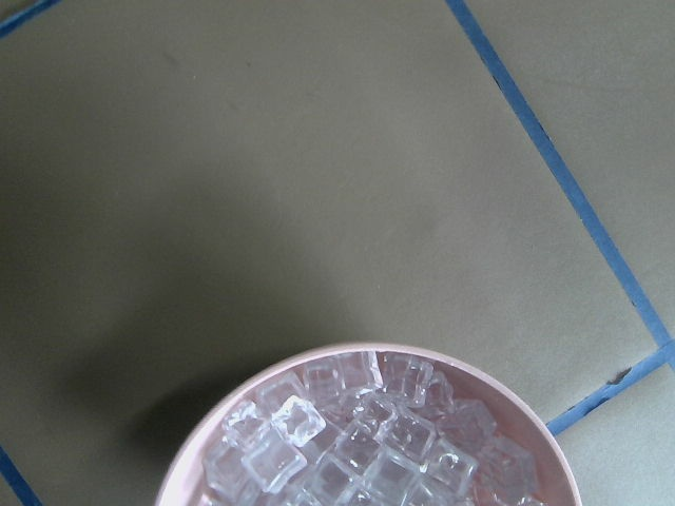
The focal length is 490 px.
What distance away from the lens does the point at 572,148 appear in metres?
0.318

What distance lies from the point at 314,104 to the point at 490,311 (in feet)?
0.578

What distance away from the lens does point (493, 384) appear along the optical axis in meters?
0.220

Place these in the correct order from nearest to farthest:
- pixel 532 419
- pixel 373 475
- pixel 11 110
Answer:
pixel 532 419 → pixel 373 475 → pixel 11 110

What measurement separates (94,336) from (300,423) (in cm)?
15.0

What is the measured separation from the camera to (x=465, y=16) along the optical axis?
1.028ft

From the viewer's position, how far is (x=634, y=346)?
1.064 ft

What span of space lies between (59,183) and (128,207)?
0.045 m

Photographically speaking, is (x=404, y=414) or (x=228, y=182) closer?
(x=404, y=414)

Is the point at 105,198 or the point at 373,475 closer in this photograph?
the point at 373,475

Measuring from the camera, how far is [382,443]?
26.1 cm

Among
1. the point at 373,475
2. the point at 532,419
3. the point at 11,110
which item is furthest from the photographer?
the point at 11,110

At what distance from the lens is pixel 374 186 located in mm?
314

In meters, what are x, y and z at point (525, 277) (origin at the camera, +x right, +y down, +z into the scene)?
(0.123, 0.017, 0.320)

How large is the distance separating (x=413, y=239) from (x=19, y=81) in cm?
26.8

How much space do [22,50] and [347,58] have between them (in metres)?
0.204

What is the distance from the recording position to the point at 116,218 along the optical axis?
30.9 cm

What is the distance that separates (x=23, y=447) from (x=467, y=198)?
32.8 cm

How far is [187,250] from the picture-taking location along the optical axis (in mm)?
312

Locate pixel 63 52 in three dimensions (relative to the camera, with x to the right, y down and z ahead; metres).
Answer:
(-0.172, -0.125, 0.305)

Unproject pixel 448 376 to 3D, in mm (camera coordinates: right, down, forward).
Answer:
(61, 69, 270)

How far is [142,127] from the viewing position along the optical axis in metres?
0.308
